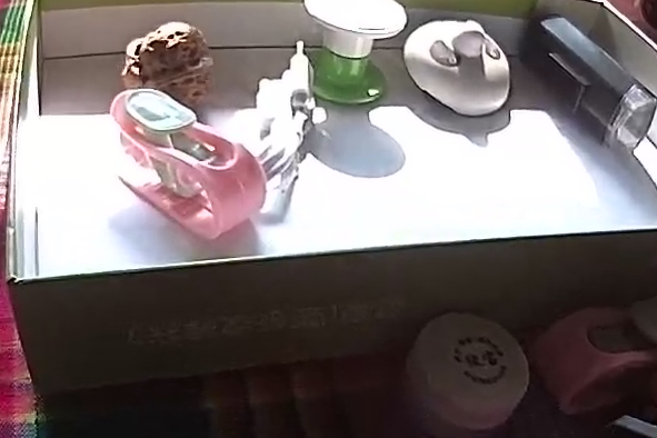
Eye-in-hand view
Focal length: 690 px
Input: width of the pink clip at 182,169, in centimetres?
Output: Maybe 2.5 cm.
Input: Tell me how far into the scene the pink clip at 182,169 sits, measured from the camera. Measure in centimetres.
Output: Somewhere near 16.5 cm.
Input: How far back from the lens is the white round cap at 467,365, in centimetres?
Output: Estimated at 14.5 cm.
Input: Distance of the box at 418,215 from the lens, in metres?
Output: 0.200 m.
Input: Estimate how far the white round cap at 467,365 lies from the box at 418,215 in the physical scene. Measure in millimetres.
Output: approx 68 mm
